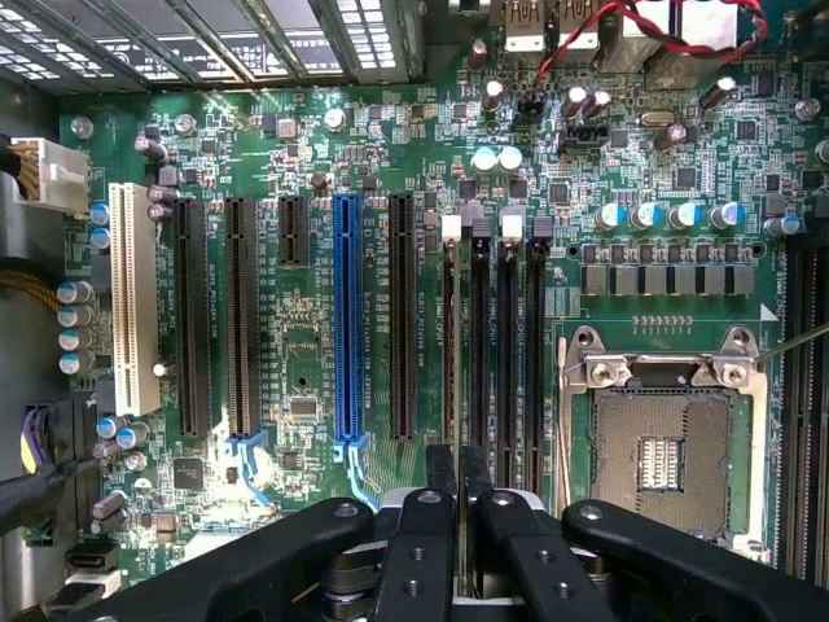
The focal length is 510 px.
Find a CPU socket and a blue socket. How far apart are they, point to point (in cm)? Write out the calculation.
CPU socket: pixel (661, 454), depth ~ 18.8 cm
Blue socket: pixel (346, 318), depth ~ 18.7 cm
Offset in the image plane ~ 12.7 cm
Depth offset = 18.8 - 18.7 = 0.1 cm
Distance = sqrt(offset in the image plane**2 + depth offset**2) = sqrt(12.7**2 + 0.1**2) = 12.7 cm
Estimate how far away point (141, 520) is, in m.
0.202
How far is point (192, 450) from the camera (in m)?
0.200
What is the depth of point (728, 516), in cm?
18.8
